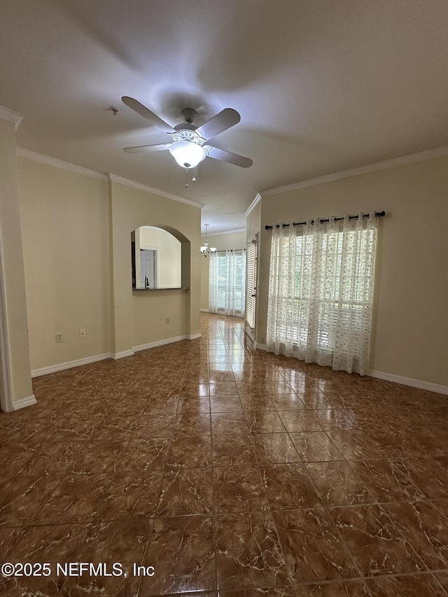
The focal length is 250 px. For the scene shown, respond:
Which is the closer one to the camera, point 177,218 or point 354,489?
point 354,489

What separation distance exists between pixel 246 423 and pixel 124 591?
52.3 inches

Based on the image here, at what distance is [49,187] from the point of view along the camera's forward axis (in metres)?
3.05

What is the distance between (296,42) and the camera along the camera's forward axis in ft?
4.78

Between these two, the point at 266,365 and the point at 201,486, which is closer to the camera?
the point at 201,486

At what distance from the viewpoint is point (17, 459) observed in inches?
67.5

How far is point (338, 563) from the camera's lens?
1.13m

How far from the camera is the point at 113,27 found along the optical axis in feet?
4.57

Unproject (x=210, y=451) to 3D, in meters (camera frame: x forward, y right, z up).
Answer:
(1.84, -0.10, -1.15)

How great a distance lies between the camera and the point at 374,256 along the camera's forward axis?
3111 millimetres

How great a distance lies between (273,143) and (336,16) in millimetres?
1283

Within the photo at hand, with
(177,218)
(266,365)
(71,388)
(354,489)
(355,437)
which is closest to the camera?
(354,489)

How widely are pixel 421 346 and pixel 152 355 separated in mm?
3679

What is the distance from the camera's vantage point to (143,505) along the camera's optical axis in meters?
1.40

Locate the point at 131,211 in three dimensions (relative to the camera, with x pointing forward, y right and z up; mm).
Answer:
(3836, -1440, 1369)

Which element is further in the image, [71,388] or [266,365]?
[266,365]

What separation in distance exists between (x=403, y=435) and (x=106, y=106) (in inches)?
146

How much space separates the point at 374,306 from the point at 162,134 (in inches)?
126

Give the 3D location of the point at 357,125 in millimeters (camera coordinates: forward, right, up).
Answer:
(2240, 1218, 1580)

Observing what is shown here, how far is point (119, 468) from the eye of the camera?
1.66 m

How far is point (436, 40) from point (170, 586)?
10.2 feet

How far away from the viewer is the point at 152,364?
3559mm

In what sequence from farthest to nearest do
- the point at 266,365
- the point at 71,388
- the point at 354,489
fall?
1. the point at 266,365
2. the point at 71,388
3. the point at 354,489
